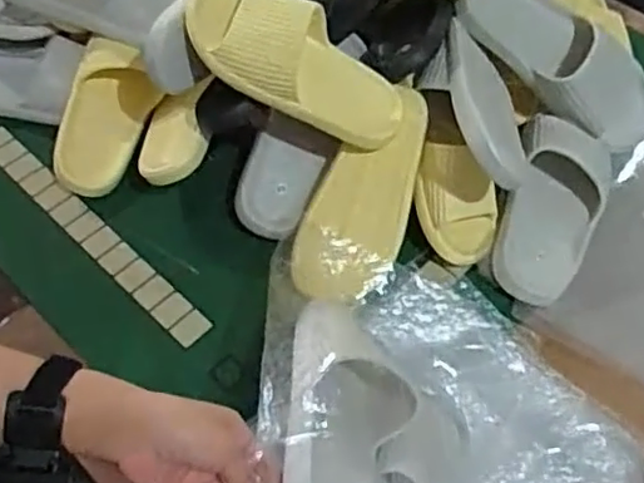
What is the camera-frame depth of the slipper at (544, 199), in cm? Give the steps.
Edge pixels: (574, 125), (527, 304)
Real size parallel to the image plane ~ 21.0 cm
Size in pixels = sqrt((574 - 527)**2 + (304 - 125)**2) = 185 px
Focal length ~ 720 px
Distance = focal length * real size / size in pixels = 720 * 21.0 / 185 = 81.7 cm
